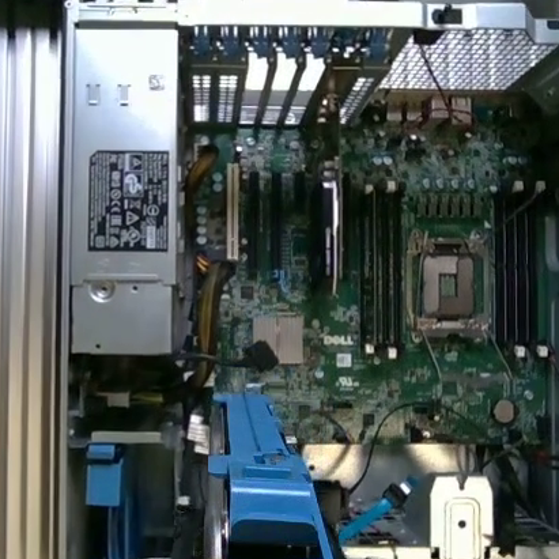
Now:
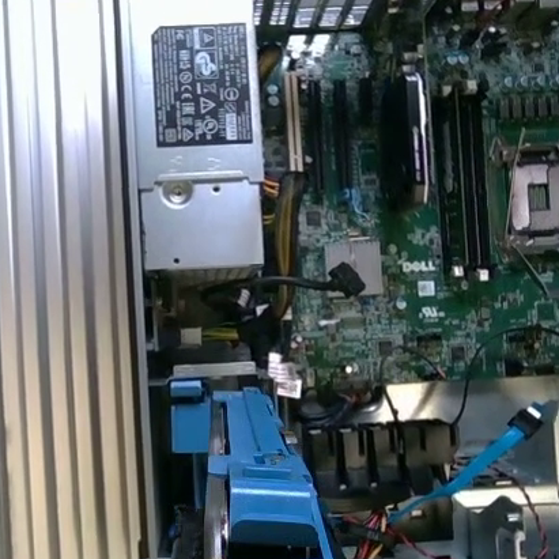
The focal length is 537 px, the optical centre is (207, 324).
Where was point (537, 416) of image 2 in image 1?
[406, 491]
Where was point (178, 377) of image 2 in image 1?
[96, 441]
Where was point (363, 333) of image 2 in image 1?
[285, 397]
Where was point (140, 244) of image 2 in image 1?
[69, 330]
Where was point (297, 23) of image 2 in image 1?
[242, 119]
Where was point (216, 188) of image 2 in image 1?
[135, 287]
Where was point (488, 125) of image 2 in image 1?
[408, 219]
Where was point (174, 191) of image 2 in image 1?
[101, 287]
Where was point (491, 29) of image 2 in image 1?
[413, 136]
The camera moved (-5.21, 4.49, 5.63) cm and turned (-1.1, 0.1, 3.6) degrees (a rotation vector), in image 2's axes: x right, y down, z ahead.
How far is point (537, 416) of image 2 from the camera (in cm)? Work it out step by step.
In image 1: (406, 491)
Lens distortion: small
Without the rotation = (406, 491) rotated by (1.1, -0.1, -3.6) degrees = (414, 467)
Shift in x = 414 - 537 = -123 px
Pixels from centre = 414 - 207 = 207 px
Depth = (focal length · move right - pixels from centre · move ahead) / shift = (537 · (-5.21) - 207 · 5.63) / (-123) = (-2797.77 - 1165.41) / (-123) = -3963.18 / (-123) = 32.2 cm
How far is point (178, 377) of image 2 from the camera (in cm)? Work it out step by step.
In image 1: (96, 441)
Lens distortion: small
Without the rotation = (96, 441) rotated by (1.1, -0.1, -3.6) degrees = (103, 437)
Shift in x = 103 - 178 = -75 px
Pixels from centre = 103 - 207 = -104 px
Depth = (focal length · move right - pixels from centre · move ahead) / shift = (537 · (-5.21) - (-104) · 5.63) / (-75) = (-2797.77 - (-585.52)) / (-75) = -2212.25 / (-75) = 29.5 cm
